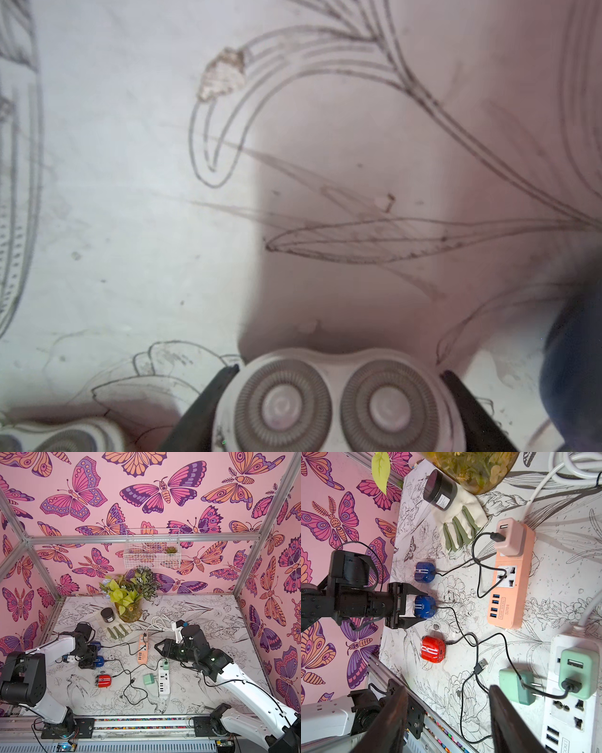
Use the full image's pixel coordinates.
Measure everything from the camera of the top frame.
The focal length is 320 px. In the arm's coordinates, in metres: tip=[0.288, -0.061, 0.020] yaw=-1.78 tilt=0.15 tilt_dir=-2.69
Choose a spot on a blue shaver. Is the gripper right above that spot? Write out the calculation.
Blue shaver: at (335, 416)
Going straight down, the gripper lands at: (336, 357)
Gap right in the picture: about -0.002 m
Gap up in the picture: about 0.026 m (measured in the arm's xy plane; from this camera angle, the point appears below the landing spot)
Picture right, in the arm's axes = (cos(yaw), sin(yaw)) = (cos(-1.78), sin(-1.78)) = (-0.208, -0.978)
Picture up, in the arm's axes = (-sin(yaw), cos(yaw)) = (0.978, -0.208)
Move = gap right * picture right + gap up * picture up = -0.002 * (-0.208, -0.978) + 0.026 * (0.978, -0.208) = (0.026, -0.003) m
Target = tip + move = (0.288, -0.061) + (0.026, -0.003) = (0.314, -0.064) m
Length of the move = sqrt(0.026^2 + (-0.003)^2) = 0.026 m
Lined up (within 0.02 m)? 0.026 >= 0.02, so no
